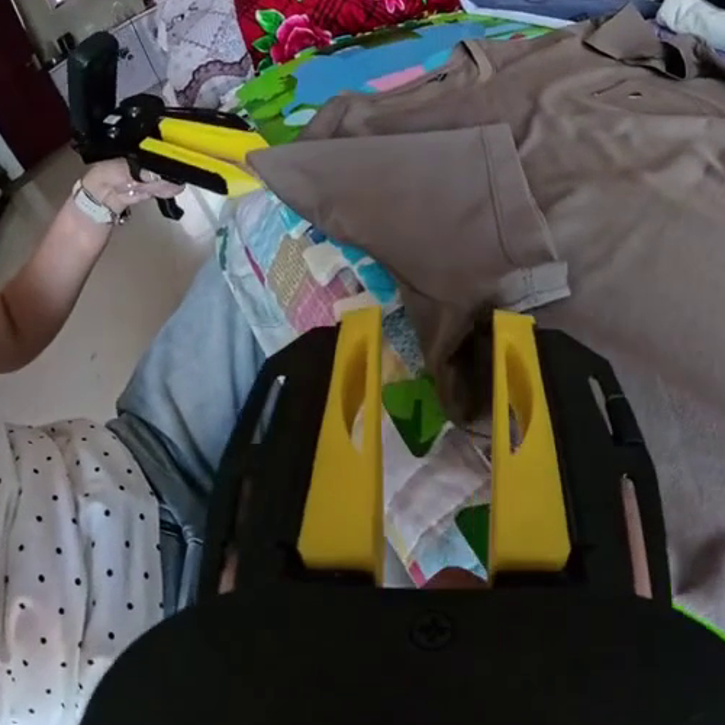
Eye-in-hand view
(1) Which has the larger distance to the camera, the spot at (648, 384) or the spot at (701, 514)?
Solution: the spot at (648, 384)
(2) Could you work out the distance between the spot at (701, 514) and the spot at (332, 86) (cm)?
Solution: 76.7cm
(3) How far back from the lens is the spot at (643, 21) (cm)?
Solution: 44.2cm
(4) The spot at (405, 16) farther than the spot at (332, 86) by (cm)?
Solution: 13.7cm
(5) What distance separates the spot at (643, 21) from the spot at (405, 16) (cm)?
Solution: 56.1cm
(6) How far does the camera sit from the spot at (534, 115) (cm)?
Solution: 39.0cm
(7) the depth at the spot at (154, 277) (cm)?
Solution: 187.6cm
